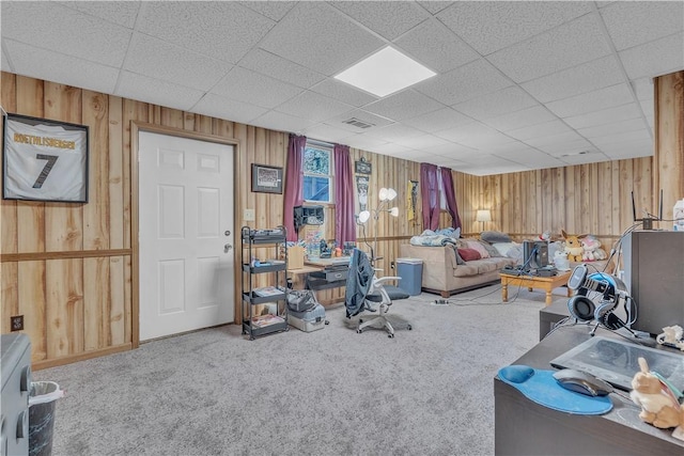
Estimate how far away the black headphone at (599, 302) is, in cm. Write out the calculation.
Edge pixels: (594, 271), (594, 332)
Actual size across the line of sight: about 23.1 cm
Size in the image = 332 - 271 = 61 px
Focal length: about 320 px
Distance from the camera = focal length * actual size / size in the image = 320 * 23.1 / 61 = 121.2 cm
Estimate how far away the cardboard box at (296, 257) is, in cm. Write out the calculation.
Edge pixels: (295, 245), (295, 269)
Actual size across the line of sight: about 29.8 cm
Size in the image = 269 - 245 = 24 px
Distance from the camera = focal length * actual size / size in the image = 320 * 29.8 / 24 = 397.3 cm
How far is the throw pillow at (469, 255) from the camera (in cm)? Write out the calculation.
Edge pixels: (458, 254), (480, 254)
Actual size across the line of sight: about 38.8 cm
Size in the image = 480 - 458 = 22 px
Distance from the camera = focal length * actual size / size in the image = 320 * 38.8 / 22 = 564.4 cm
